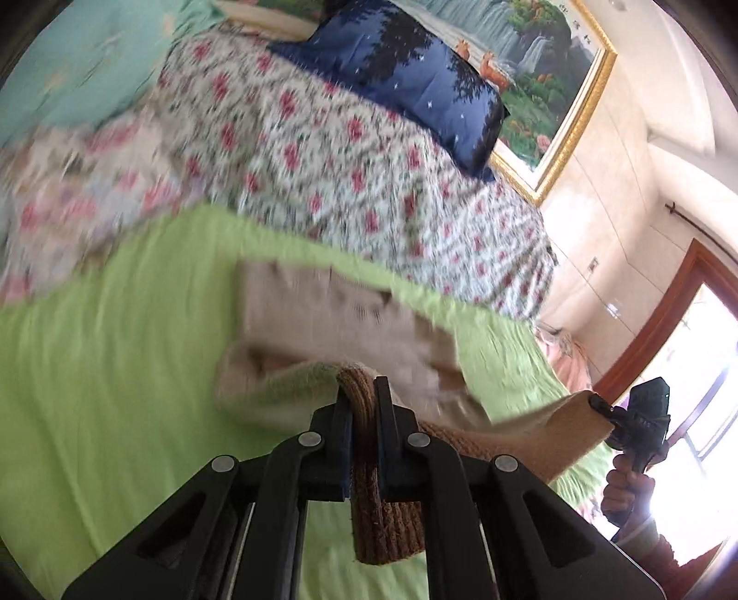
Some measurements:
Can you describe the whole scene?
A gripper holds one sleeve of a brown knitted sweater that is spread on a bed, while a hand on the right holds another gripper that has hold of the other sleeve. Pillows and a floral fabric are at the far side of the bed. A gold-framed picture of a waterfall hangs on the wall, and bright light comes in on the right.
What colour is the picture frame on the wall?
The picture frame is gold.
Distance of the dark blue pillow near (415, 78) from camera < 32 inches? (yes/no)
Yes
Determine the distance from the surface at (323, 176) to the rose-patterned bedspread near (345, 176). (Unit: inches) A rough figure will do. Use a full sentence.
The distance from the surface at (323, 176) to the rose-patterned bedspread near (345, 176) is 2 inches.
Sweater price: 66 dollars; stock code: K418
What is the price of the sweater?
66 dollars
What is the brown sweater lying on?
A green bed sheet
Estimate the distance from the camera to the surface at (397, 251). (Unit: inches) A rough figure will do. Use a full sentence.
The depth of the surface at (397, 251) is 28 inches.
How far is the surface at (446, 435) from where the picture was taken? (Unit: inches) A rough figure will do. Use a full sentence.
The distance from the camera to the surface at (446, 435) is 6 inches.
